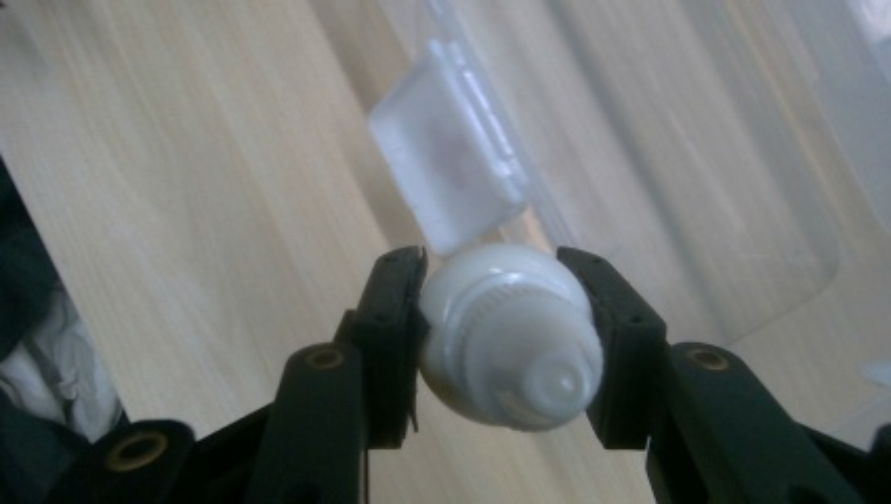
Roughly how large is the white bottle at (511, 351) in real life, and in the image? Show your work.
Actual span ≈ 3.3 cm
Opposite edges: (511, 246), (511, 427)
Span in pixels = 427 - 246 = 181 px
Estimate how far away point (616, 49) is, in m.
0.261
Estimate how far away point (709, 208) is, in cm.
26.3
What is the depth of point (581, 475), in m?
0.254
